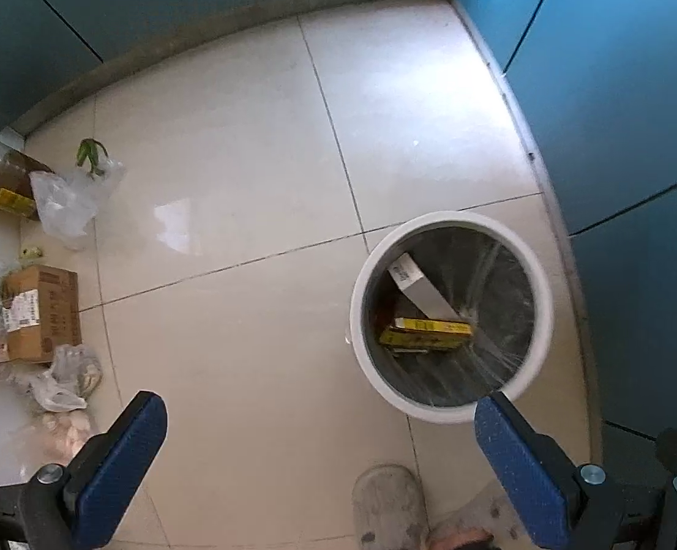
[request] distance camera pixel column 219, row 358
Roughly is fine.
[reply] 26 in
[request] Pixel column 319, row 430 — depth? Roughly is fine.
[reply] 25 in
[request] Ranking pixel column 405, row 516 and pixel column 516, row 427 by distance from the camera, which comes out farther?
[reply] Pixel column 405, row 516
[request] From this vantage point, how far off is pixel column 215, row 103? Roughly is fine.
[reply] 29 in
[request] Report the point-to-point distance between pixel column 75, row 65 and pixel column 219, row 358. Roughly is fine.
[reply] 30 in
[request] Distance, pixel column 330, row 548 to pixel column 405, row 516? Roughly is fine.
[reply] 8 in
